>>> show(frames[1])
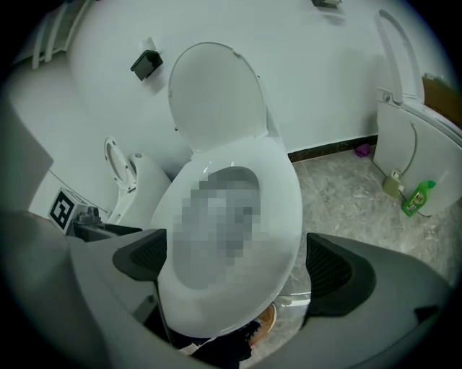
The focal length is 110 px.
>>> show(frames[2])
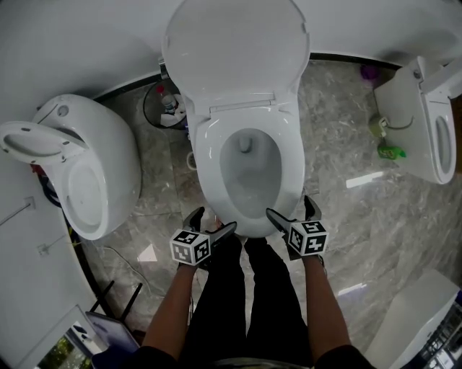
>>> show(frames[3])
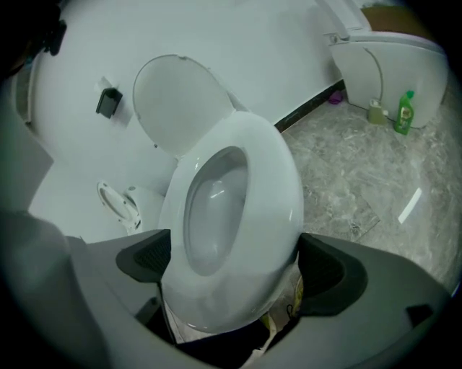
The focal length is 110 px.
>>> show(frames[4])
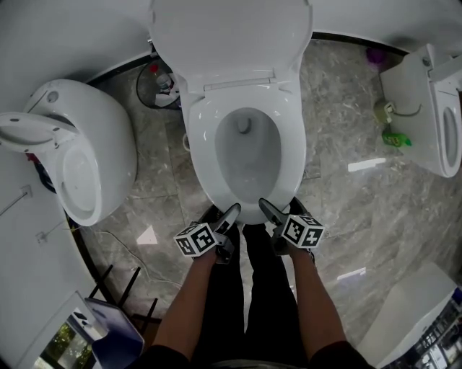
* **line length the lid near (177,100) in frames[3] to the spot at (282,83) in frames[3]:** 66 cm
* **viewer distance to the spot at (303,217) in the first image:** 47 cm
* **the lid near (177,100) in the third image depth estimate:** 33 cm
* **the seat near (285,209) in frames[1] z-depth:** 14 cm
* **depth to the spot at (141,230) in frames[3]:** 46 cm
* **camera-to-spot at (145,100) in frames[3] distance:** 31 cm
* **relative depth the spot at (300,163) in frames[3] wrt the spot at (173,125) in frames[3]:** 17 cm
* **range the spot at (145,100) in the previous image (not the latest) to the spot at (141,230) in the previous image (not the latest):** 64 cm
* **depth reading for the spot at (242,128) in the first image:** 36 cm
